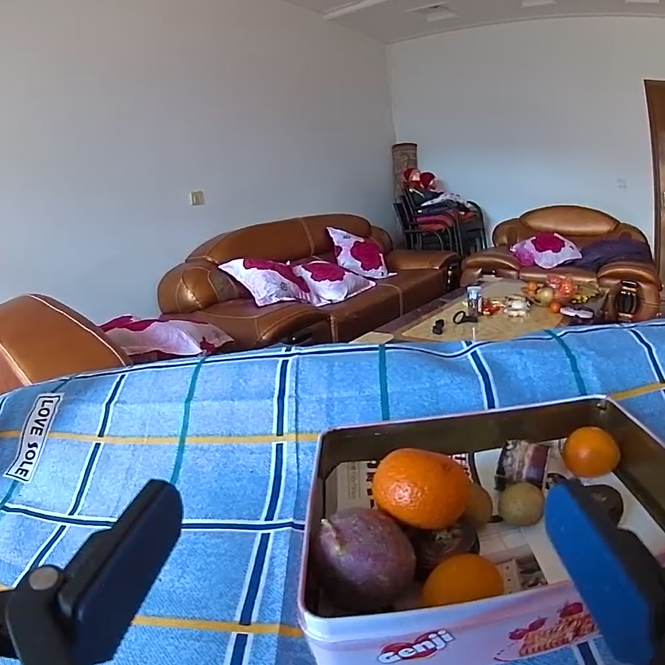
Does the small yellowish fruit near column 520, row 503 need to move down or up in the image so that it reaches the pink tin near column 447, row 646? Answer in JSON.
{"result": "down"}
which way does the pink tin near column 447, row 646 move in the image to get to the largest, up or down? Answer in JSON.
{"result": "up"}
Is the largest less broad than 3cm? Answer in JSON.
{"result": false}
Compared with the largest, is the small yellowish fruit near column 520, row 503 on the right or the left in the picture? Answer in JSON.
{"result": "right"}
